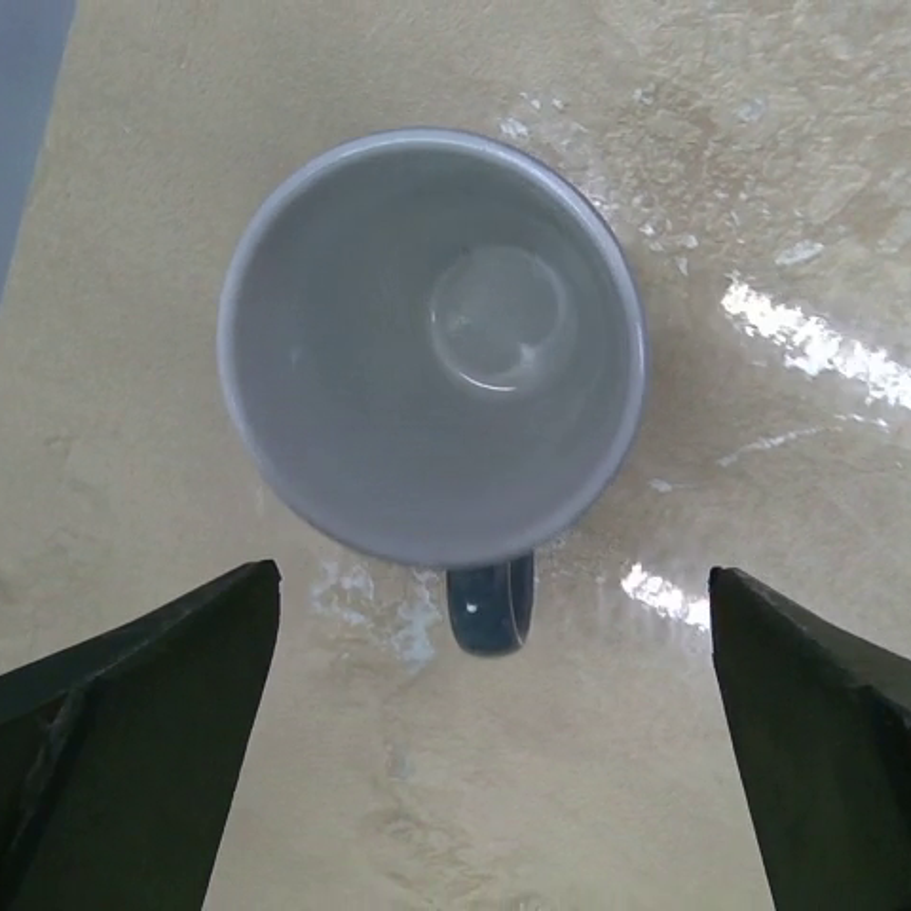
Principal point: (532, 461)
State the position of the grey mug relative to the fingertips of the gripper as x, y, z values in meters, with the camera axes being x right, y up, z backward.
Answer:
(-0.019, 0.060, -0.054)
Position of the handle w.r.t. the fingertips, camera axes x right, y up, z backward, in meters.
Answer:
(0.000, -0.002, 0.004)
